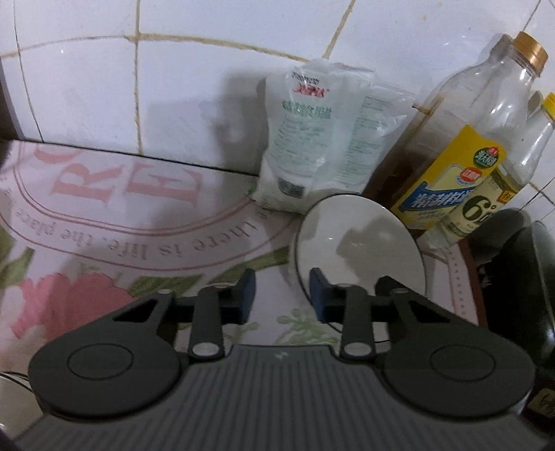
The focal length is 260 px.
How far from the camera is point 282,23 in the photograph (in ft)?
0.494

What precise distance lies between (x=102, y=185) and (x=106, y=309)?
12.4 centimetres

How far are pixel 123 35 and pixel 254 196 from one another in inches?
7.74

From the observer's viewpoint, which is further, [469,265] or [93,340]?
[469,265]

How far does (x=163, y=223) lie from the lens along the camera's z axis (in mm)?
215

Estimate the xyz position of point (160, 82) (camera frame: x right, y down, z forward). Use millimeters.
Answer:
(-103, -114, 185)

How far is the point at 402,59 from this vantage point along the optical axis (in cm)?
16.7

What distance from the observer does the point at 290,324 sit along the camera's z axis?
200 millimetres

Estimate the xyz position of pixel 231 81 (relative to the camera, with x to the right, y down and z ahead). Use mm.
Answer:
(-40, -110, 191)

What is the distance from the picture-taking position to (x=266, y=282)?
21.5 centimetres

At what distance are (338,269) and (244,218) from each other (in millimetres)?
98

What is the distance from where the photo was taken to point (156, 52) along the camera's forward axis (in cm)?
16.1

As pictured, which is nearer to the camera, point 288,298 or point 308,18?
point 308,18

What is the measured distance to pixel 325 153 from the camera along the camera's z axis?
201mm

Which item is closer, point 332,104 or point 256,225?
point 332,104

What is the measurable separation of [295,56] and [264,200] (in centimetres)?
13.2

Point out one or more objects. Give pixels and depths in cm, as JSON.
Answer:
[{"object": "tiled wall", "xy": [86, 86], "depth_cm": 17.3}, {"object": "bench", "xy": [103, 215], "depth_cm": 19.9}, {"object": "salt bag", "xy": [305, 138], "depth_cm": 18.9}]

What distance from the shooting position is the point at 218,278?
0.670ft
